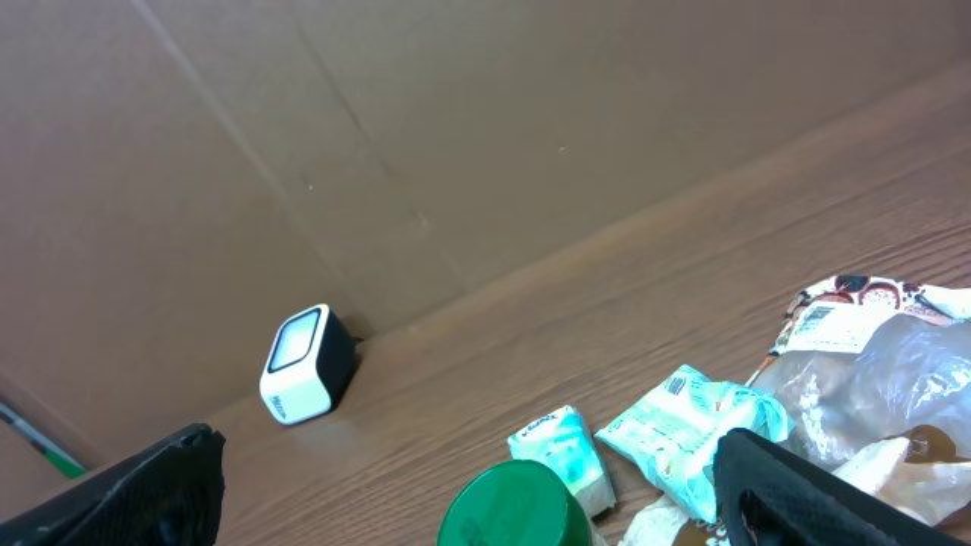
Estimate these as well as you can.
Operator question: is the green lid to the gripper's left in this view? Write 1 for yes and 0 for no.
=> 0
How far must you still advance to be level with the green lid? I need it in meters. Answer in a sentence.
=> The forward offset of the green lid from the gripper's fingertips along the approach axis is 0.082 meters.
